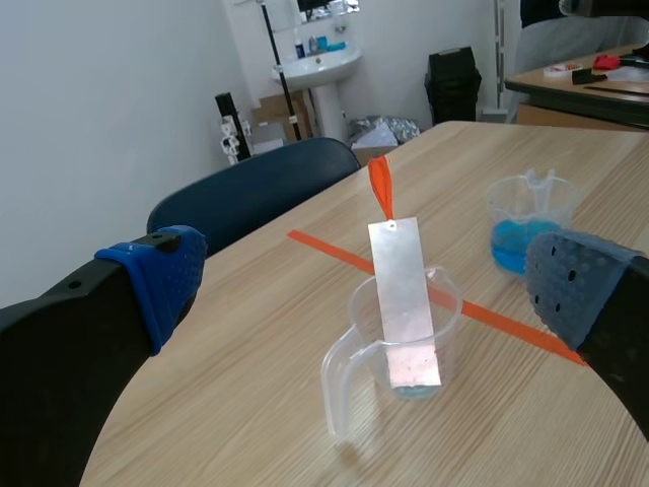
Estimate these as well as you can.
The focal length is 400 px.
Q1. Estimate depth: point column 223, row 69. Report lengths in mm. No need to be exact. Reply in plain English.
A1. Its depth is about 2193 mm.

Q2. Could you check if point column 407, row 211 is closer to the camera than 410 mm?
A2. No.

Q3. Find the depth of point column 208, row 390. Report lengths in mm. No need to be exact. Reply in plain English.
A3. About 405 mm from the camera.

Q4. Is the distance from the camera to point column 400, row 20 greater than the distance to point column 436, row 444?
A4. Yes.

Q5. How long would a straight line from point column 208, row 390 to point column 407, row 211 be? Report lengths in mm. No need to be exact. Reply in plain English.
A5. About 387 mm, straight-line.

